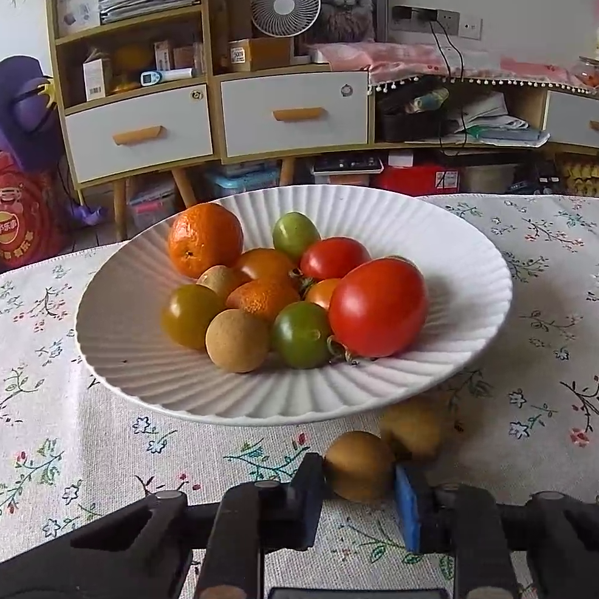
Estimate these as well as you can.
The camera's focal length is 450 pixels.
Query: Does the big red tomato at pixel (x=379, y=304) fit in 8 cm of space side to side? Return JSON.
Result: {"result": true}
Query: checking depth order, the fan at pixel (x=285, y=5) or the white ribbed plate at pixel (x=123, y=342) nearer the camera? Return JSON.
Result: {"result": "white ribbed plate"}
Query: How far are the fan at pixel (x=285, y=5) and the white ribbed plate at pixel (x=123, y=342) from each other, in centimeters? A rough figure will do. Return JSON.
Result: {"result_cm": 113}
